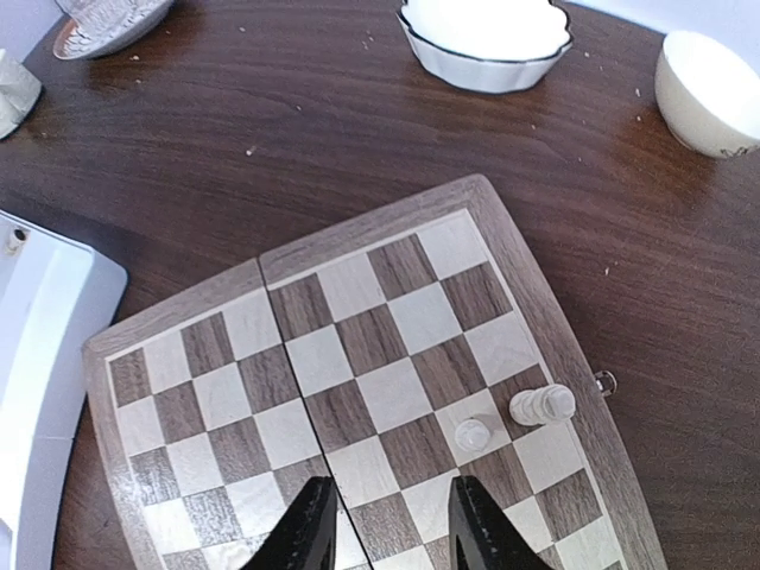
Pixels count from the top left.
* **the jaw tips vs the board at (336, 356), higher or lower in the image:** lower
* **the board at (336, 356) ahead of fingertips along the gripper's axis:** 107 millimetres
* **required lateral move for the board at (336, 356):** left
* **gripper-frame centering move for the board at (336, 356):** 27 millimetres to the left, 29 millimetres down
